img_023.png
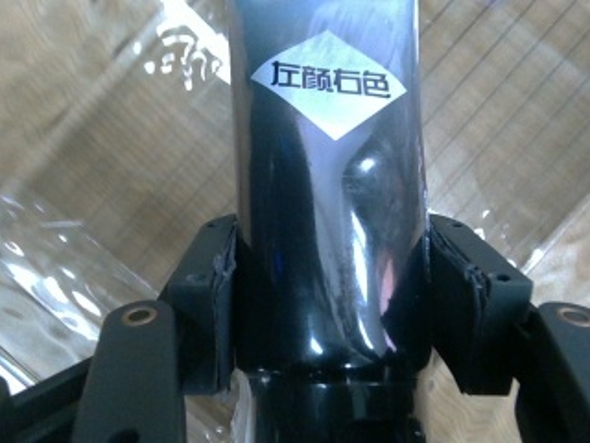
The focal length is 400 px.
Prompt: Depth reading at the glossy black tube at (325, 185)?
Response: 7.6 centimetres.

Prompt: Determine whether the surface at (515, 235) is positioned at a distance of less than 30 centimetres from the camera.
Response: Yes.

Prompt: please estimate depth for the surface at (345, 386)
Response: 7.1 centimetres.

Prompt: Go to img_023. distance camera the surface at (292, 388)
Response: 7.2 centimetres.

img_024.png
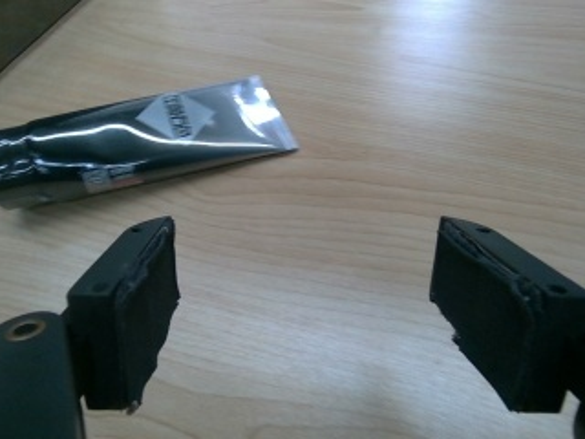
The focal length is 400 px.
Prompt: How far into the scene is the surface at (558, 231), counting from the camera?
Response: 17.7 centimetres.

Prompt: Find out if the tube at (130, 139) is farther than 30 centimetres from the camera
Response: No.

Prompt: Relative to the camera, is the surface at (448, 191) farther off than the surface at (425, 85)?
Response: No.

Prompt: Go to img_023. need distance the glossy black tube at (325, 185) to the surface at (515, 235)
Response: 9.2 centimetres.

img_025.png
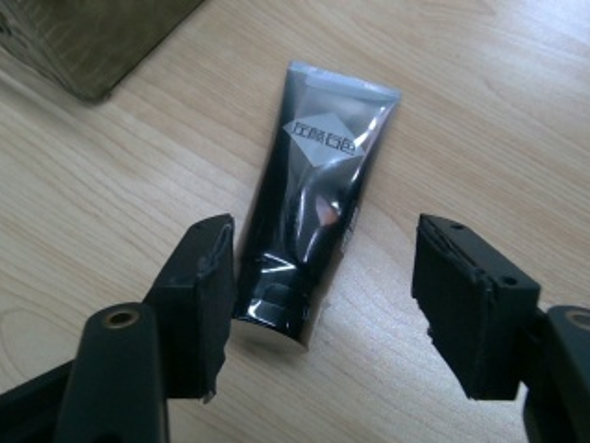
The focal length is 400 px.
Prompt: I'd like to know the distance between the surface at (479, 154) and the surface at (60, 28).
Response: 20.6 centimetres.

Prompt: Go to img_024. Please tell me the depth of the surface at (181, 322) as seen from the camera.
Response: 15.9 centimetres.

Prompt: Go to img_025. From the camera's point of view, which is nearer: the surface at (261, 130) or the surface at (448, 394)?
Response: The surface at (448, 394).

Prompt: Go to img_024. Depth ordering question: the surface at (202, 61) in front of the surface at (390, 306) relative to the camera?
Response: No.

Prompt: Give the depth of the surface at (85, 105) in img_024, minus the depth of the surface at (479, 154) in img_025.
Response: 3.8 centimetres.

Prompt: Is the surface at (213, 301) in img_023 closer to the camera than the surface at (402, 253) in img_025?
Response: Yes.

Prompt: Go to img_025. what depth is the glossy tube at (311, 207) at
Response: 16.2 centimetres.

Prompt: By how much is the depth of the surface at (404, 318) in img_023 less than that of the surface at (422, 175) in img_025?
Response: 12.1 centimetres.

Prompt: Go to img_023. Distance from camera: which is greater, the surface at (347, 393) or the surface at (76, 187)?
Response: The surface at (76, 187).

